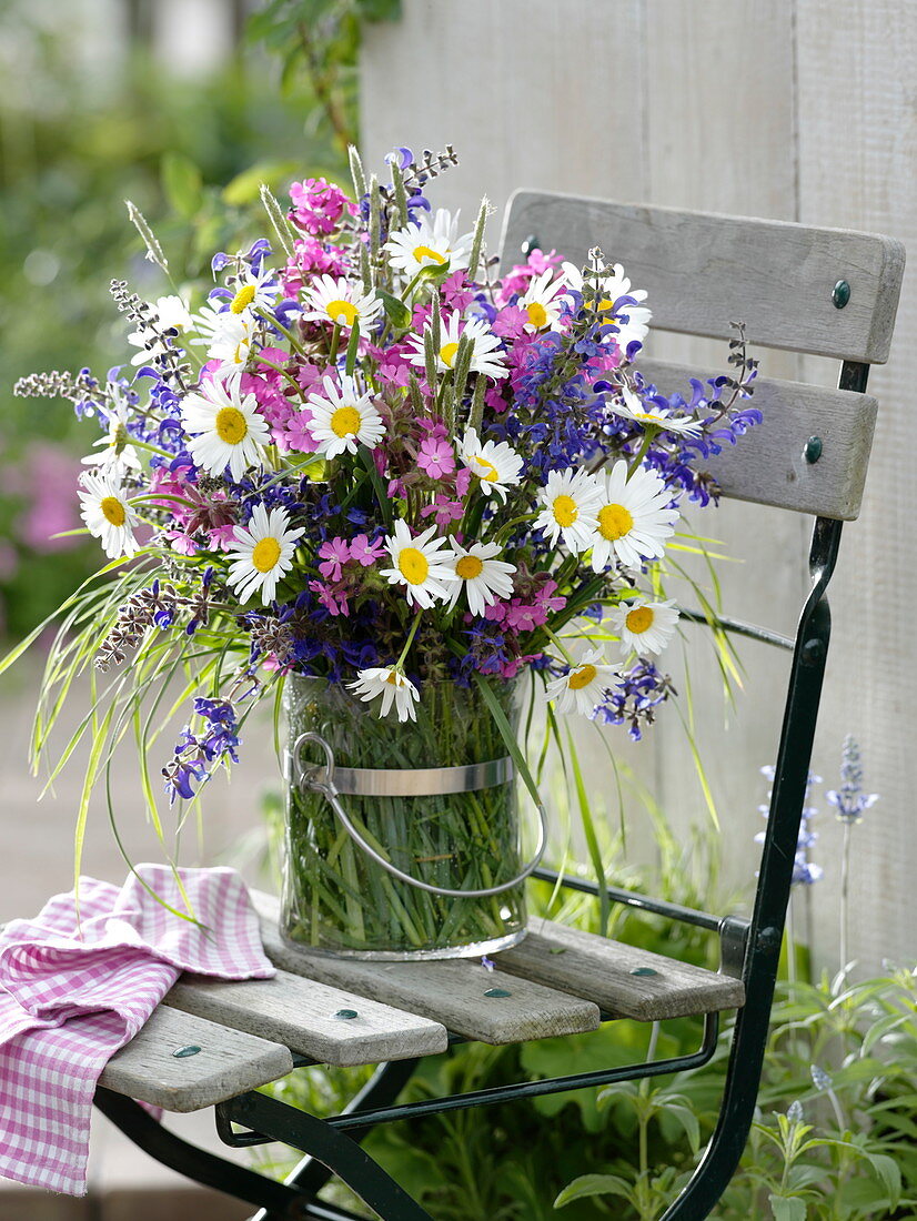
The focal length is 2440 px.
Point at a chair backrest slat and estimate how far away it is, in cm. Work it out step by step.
Location: (729, 271)
Opposite edges: (510, 217), (894, 312)
Span in pixels = sqrt((894 - 510)^2 + (312 - 217)^2) = 396 px
Physical span: about 26.5 cm
Depth = focal length * physical span / span in pixels = 2440 * 26.5 / 396 = 163.3 cm
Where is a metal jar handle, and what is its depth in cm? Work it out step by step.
Location: (378, 857)
Opposite edges: (294, 772), (516, 884)
Span in pixels = sqrt((516 - 294)^2 + (884 - 772)^2) = 249 px
Physical span: about 15.4 cm
Depth = focal length * physical span / span in pixels = 2440 * 15.4 / 249 = 150.9 cm
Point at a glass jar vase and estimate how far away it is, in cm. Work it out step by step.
Location: (401, 826)
Opposite edges: (371, 706), (425, 957)
Span in pixels = sqrt((425 - 371)^2 + (957 - 706)^2) = 257 px
Physical span: about 16.1 cm
Depth = focal length * physical span / span in pixels = 2440 * 16.1 / 257 = 152.9 cm
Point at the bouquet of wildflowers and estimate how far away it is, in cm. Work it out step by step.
Location: (378, 477)
Opposite edges: (66, 606), (749, 380)
Span in pixels = sqrt((749 - 66)^2 + (606 - 380)^2) = 719 px
Physical span: about 43.7 cm
Depth = focal length * physical span / span in pixels = 2440 * 43.7 / 719 = 148.3 cm
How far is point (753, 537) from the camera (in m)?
1.94
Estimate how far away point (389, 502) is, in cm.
145.4
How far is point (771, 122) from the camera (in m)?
1.86
